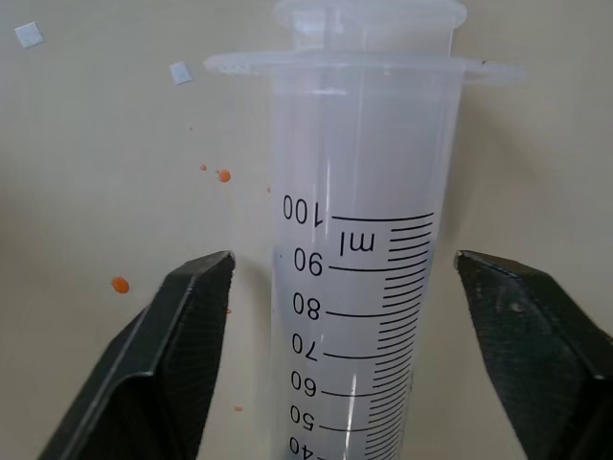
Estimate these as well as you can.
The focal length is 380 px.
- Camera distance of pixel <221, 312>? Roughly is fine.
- 0.09 meters.
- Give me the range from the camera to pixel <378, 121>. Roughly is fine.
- It's about 0.07 meters away.
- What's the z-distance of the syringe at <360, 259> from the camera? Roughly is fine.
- Its depth is about 0.08 meters.
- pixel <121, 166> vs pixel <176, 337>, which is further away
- The more distant is pixel <121, 166>.
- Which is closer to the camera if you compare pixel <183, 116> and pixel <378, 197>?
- Closer: pixel <378, 197>
